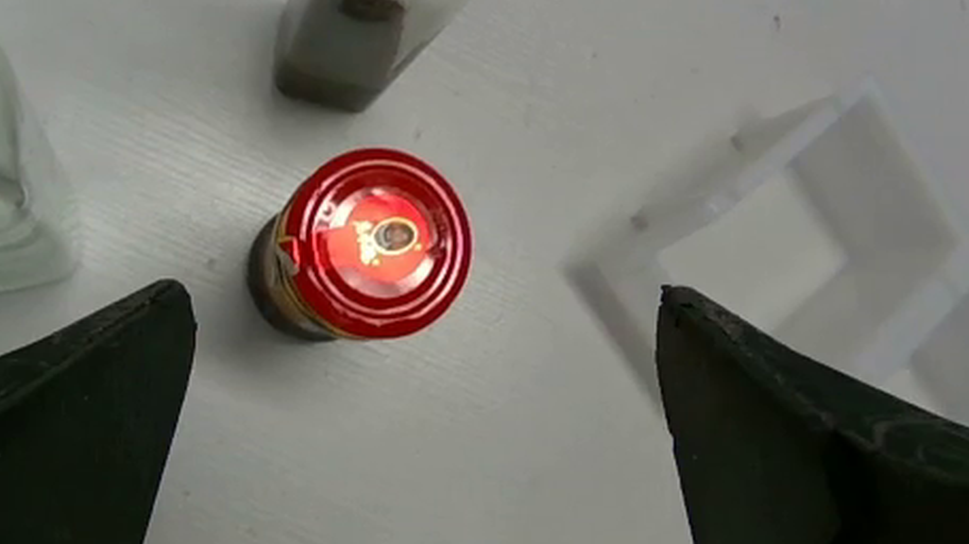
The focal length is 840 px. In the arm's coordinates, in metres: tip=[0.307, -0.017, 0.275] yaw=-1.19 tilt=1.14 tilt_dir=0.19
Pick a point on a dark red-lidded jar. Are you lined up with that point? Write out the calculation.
Dark red-lidded jar: pixel (379, 236)
Where the gripper would land if lowered vertically: (230, 357)
Error right in the image ≈ 0.029 m
Error up in the image ≈ 0.036 m
Image right, in the arm's axes = (cos(yaw), sin(yaw)) = (cos(-1.19), sin(-1.19)) = (0.372, -0.928)
Image up, in the arm's axes = (-sin(yaw), cos(yaw)) = (0.928, 0.372)
Move = error right × image right + error up × image up = 0.029 × (0.372, -0.928) + 0.036 × (0.928, 0.372) = (0.044, -0.014) m
Goal = tip + move = (0.307, -0.017) + (0.044, -0.014) = (0.351, -0.031) m
Distance to move = √(0.044² + (-0.014)²) = 0.046 m
Lined up (within 0.02 m)? 0.046 ≥ 0.02, so no
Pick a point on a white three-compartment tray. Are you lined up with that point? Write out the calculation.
White three-compartment tray: pixel (853, 245)
Where the gripper would land if lowered vertically: (230, 357)
Error right in the image ≈ 0.369 m
Error up in the image ≈ 0.074 m
Image right, in the arm's axes = (cos(yaw), sin(yaw)) = (cos(-1.19), sin(-1.19)) = (0.372, -0.928)
Image up, in the arm's axes = (-sin(yaw), cos(yaw)) = (0.928, 0.372)
Move = error right × image right + error up × image up = 0.369 × (0.372, -0.928) + 0.074 × (0.928, 0.372) = (0.206, -0.315) m
Goal = tip + move = (0.307, -0.017) + (0.206, -0.315) = (0.513, -0.332) m
Distance to move = √(0.206² + (-0.315)²) = 0.376 m
Lined up (within 0.02 m)? 0.376 ≥ 0.02, so no
